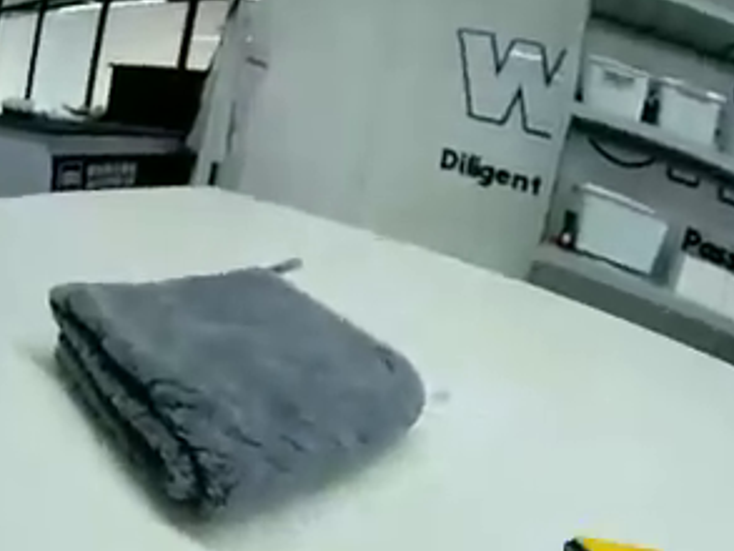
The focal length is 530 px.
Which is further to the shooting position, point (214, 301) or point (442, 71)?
point (442, 71)

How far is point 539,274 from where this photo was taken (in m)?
2.446

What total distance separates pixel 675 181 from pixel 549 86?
75.9cm

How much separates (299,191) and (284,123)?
1.229ft

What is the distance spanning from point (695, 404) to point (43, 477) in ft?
2.226

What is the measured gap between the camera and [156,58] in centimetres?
365.3

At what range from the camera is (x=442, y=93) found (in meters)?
2.558

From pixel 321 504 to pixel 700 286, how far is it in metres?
2.149

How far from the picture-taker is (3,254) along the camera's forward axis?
1.522 feet

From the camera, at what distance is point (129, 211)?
76.2 centimetres

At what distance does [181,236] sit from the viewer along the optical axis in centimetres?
69.0

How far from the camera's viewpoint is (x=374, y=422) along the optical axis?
0.932 feet

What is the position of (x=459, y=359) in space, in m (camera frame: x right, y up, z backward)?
(0.092, -0.080, -0.509)

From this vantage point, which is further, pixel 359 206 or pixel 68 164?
pixel 359 206

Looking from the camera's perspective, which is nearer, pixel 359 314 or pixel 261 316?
pixel 261 316

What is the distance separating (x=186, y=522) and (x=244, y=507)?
3.2 cm

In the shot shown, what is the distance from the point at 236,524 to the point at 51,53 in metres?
5.196

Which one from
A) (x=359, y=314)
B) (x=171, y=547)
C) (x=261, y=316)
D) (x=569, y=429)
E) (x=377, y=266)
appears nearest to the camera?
(x=171, y=547)

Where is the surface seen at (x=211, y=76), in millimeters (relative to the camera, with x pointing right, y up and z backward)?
(-744, 1019, -2465)

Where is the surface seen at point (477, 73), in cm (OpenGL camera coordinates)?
(58.5, 99.5, -248.9)

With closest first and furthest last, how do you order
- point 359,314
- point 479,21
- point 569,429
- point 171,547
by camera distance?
point 171,547 → point 569,429 → point 359,314 → point 479,21

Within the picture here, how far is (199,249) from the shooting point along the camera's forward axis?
0.648 metres

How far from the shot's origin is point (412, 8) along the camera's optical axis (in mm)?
2497
